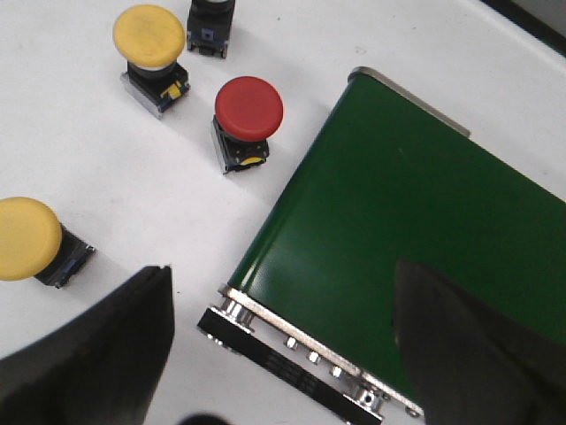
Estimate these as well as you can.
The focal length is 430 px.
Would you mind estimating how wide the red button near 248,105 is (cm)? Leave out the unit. 3.7
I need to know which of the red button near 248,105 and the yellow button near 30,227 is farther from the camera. red button
